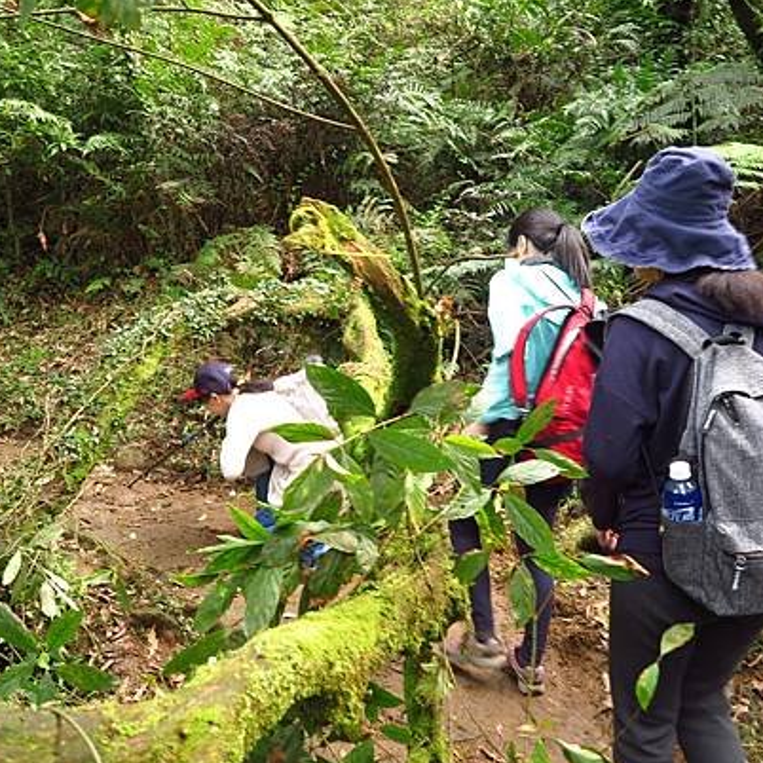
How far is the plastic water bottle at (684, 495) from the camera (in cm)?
203.9
